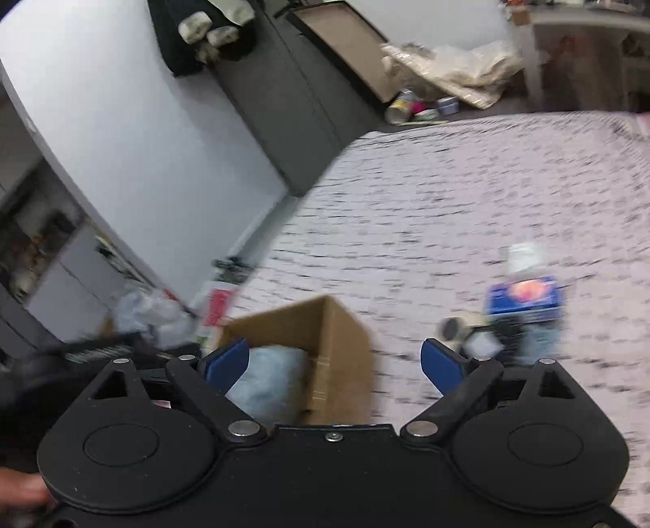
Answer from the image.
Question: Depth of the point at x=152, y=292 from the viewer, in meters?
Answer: Approximately 1.274 m

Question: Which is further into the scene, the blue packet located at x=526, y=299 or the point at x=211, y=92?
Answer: The point at x=211, y=92

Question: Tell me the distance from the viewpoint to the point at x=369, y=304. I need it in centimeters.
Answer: Approximately 36.4 cm

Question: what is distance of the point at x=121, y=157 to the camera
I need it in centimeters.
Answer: Approximately 100.8 cm

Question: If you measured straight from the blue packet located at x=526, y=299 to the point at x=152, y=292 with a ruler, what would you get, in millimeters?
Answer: Approximately 1481 mm

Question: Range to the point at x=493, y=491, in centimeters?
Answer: Approximately 3.5 cm

